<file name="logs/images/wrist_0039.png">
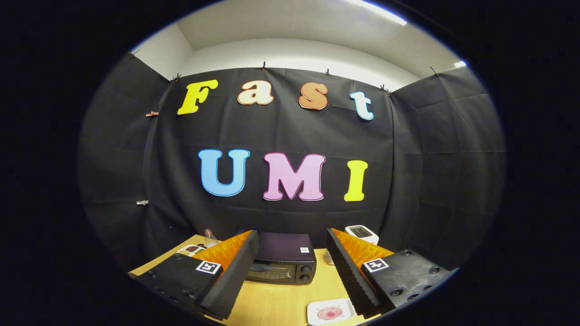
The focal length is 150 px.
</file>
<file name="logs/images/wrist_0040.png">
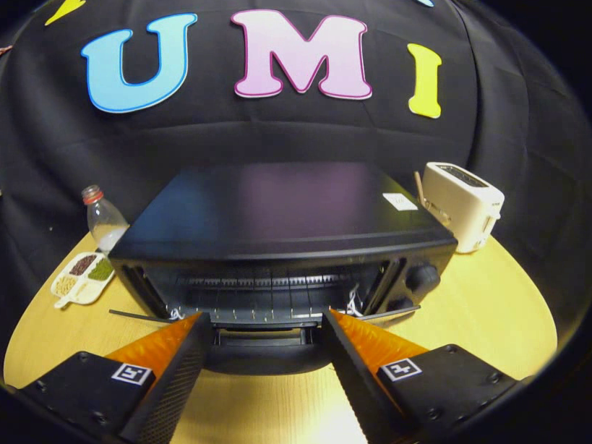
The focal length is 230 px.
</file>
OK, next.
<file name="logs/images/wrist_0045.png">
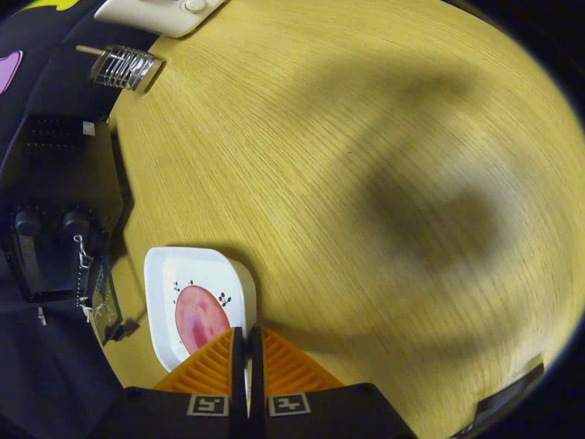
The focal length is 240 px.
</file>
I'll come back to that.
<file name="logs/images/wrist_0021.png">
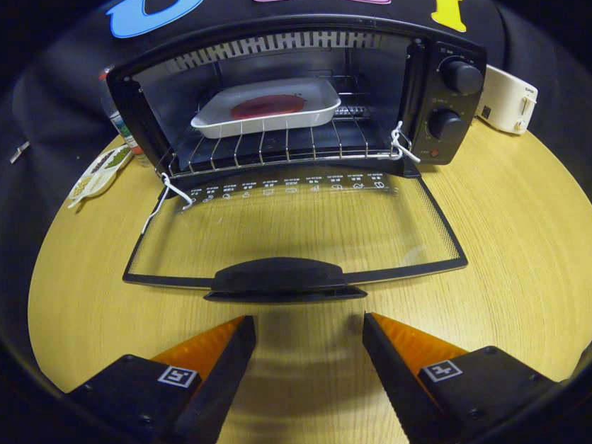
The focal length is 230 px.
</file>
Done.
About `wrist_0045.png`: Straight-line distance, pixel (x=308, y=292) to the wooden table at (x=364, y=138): 0.117 m.
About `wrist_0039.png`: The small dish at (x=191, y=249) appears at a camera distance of 0.508 m.
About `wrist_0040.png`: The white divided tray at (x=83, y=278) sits 0.301 m from the camera.
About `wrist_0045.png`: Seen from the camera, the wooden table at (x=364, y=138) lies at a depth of 0.137 m.
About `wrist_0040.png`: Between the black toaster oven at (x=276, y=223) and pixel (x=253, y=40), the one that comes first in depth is the black toaster oven at (x=276, y=223).
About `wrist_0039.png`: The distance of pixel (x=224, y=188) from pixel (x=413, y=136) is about 1.359 m.
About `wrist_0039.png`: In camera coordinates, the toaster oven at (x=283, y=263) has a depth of 0.394 m.
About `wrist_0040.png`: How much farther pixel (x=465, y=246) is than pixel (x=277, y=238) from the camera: 0.243 m.
